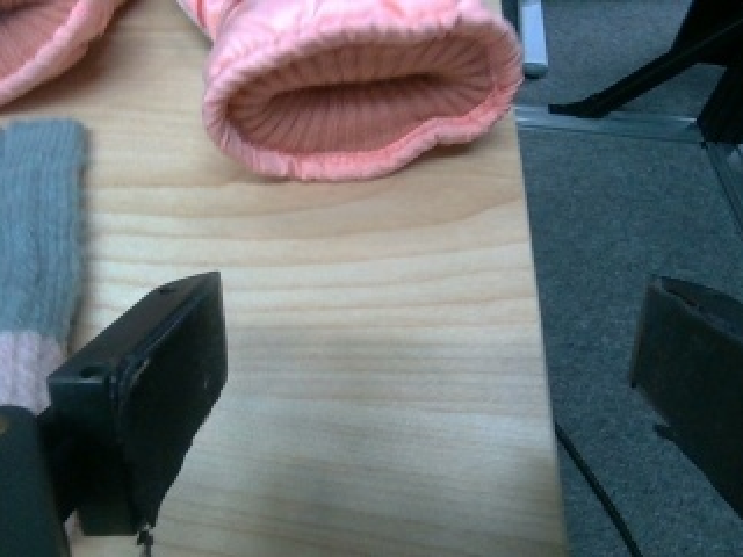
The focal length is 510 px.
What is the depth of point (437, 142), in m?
0.171
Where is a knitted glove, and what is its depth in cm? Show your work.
Pixel: (356, 82)
Endpoints: (207, 90), (516, 90)
Apparent size = 516 − 207 = 309 px
Physical size ≈ 9.7 cm
Distance from the camera = focal length × physical size ÷ apparent size = 510 × 9.7 ÷ 309 = 16.0 cm
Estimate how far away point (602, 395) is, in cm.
79.0
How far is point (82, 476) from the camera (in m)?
0.061
